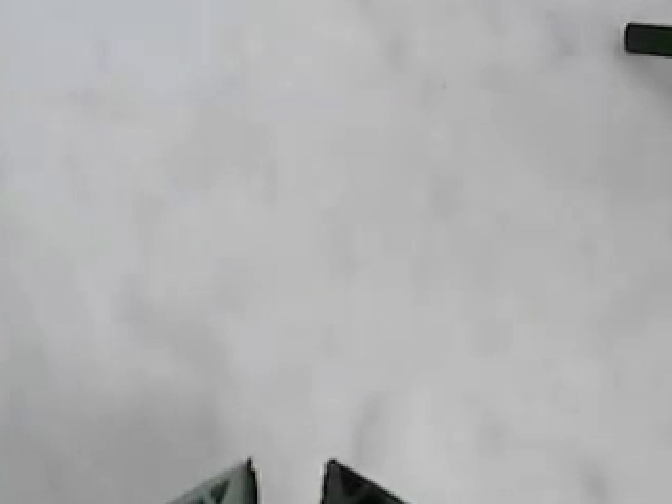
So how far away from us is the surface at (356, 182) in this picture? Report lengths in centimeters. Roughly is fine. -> 14 cm
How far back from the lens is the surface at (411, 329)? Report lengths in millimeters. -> 141 mm
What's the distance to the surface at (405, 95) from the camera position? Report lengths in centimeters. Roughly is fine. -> 14 cm
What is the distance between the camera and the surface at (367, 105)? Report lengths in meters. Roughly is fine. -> 0.14 m
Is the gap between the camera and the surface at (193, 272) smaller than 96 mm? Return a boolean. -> false
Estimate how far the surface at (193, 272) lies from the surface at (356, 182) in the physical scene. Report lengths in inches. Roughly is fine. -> 1 in
